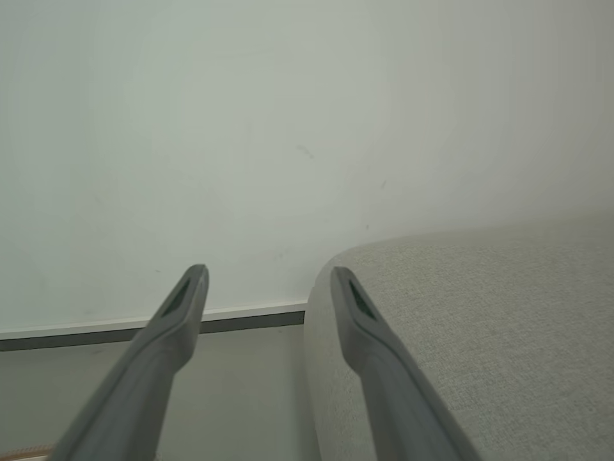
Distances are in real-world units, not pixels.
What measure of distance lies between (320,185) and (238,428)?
19.83 inches

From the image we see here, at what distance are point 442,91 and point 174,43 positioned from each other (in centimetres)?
48.5

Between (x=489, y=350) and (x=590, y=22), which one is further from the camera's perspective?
(x=590, y=22)

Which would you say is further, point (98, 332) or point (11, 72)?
point (98, 332)

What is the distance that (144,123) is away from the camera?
1.833 feet

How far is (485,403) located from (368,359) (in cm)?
20.3

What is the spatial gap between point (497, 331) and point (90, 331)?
849 mm

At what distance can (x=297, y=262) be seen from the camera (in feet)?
2.37

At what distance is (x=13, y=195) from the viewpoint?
1.860 feet

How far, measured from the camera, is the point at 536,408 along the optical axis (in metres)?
0.21

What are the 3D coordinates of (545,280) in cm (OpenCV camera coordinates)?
(23.1, 4.9, 31.8)

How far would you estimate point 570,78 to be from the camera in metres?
0.63

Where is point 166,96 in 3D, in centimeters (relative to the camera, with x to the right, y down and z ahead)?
(-25.3, -24.1, 54.9)

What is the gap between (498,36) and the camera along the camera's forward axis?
58.8cm

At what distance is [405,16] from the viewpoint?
1.828 feet

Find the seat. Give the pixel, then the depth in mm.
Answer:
(505, 333), 268 mm

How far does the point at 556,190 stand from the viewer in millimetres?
732

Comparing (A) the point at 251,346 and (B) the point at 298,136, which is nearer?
(B) the point at 298,136
